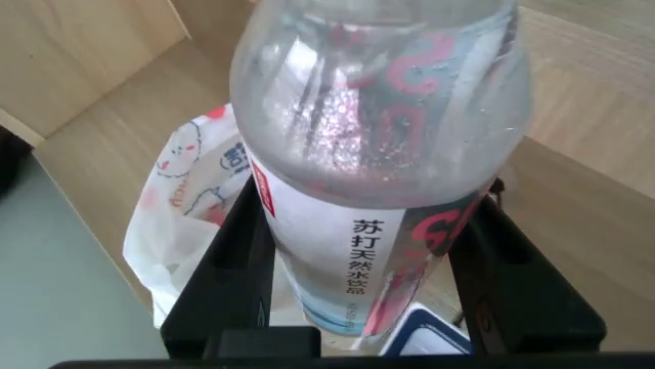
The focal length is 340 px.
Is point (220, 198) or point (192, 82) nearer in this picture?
point (220, 198)

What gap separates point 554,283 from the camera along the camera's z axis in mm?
73

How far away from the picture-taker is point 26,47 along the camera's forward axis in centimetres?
46.9

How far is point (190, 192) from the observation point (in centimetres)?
39.8

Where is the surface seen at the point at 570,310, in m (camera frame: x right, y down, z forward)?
(0.049, 0.025, 0.068)

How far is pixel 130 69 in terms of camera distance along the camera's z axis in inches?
22.86

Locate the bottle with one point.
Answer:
[379, 154]

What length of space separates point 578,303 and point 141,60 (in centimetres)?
68.4

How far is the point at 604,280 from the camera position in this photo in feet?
1.169

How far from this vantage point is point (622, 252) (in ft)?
1.207

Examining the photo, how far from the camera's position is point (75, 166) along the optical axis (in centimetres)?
51.9

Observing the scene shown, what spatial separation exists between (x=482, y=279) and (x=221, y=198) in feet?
1.264

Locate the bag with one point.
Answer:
(194, 226)

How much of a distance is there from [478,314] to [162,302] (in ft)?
1.040

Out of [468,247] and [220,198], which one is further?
[220,198]

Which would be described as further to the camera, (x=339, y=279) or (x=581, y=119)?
(x=581, y=119)

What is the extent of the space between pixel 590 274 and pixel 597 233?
52 millimetres

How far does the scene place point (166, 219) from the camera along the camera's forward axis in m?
0.371

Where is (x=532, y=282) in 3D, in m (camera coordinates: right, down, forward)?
(0.045, 0.022, 0.074)
